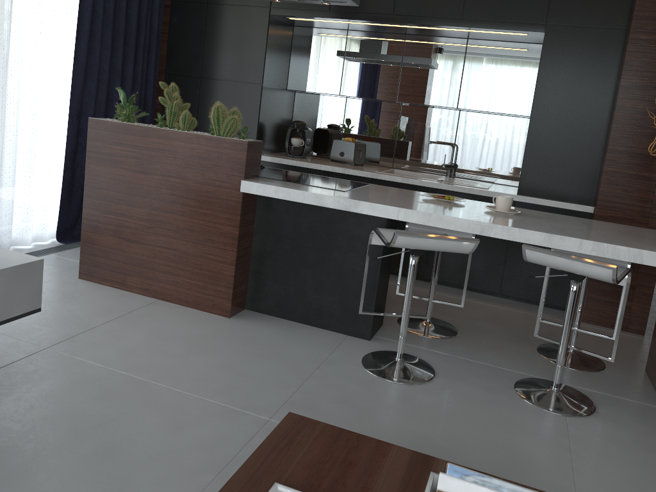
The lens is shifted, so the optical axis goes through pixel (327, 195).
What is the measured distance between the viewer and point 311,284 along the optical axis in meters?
3.07

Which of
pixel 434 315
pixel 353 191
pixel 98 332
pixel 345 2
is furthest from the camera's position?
pixel 434 315

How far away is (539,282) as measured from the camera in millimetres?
3958

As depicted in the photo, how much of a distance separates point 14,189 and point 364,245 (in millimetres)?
2388

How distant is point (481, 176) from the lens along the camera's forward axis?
4677 millimetres

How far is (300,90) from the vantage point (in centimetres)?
493

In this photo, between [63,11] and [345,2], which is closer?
[345,2]

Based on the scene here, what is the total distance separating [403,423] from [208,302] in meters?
1.34

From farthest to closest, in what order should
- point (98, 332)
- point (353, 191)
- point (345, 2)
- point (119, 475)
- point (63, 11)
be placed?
point (63, 11) > point (345, 2) > point (353, 191) > point (98, 332) > point (119, 475)

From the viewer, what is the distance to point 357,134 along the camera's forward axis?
5.00m

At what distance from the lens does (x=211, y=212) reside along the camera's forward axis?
3.04 m

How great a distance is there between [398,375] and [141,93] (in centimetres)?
326

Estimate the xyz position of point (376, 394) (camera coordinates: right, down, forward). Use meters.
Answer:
(0.21, 0.85, 2.42)

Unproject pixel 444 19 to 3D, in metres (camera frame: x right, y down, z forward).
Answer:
(0.82, -1.25, 4.01)

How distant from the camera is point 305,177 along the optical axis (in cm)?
336

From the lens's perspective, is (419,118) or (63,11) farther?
(419,118)

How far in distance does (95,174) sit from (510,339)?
8.47 feet

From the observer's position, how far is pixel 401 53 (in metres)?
4.61

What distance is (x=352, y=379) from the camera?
8.28 ft

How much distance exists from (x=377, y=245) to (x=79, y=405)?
153 cm

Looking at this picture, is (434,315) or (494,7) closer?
(434,315)

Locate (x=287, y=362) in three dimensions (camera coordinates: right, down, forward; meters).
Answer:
(-0.18, 0.77, 2.61)

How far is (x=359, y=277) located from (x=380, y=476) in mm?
1682
